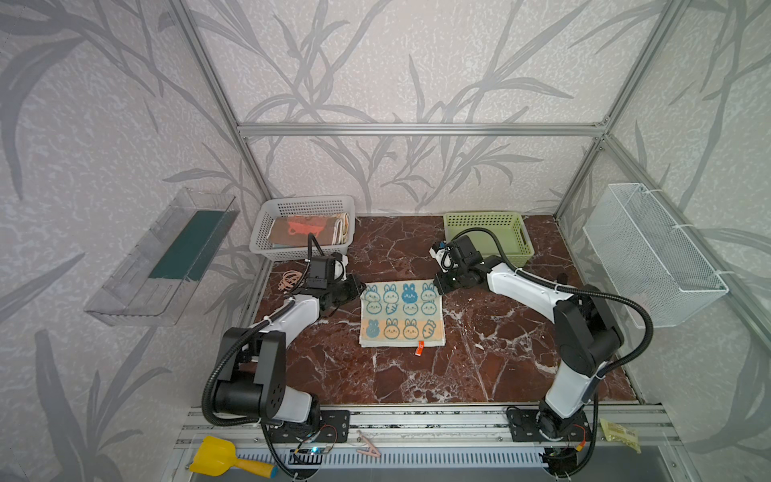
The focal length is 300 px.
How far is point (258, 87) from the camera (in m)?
0.885
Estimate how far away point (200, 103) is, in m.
0.828
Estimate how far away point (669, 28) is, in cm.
74.2
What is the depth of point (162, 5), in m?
0.698
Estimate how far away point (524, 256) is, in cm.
104.2
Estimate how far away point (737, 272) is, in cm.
61.0
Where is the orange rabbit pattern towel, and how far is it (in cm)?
(341, 231), 110.3 cm
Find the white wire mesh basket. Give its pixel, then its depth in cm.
(672, 284), 61.4 cm
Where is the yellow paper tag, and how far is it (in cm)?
(610, 431), 74.1 cm
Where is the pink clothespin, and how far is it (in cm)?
(372, 451), 71.5 cm
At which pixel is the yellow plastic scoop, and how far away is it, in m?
(216, 455), 0.719 m
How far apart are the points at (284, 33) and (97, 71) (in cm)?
41.5
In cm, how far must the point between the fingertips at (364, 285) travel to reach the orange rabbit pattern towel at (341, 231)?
26.9
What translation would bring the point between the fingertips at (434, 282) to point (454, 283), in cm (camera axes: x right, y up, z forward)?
4.3, 1.5, -12.4
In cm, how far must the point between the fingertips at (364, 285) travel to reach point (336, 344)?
19.3
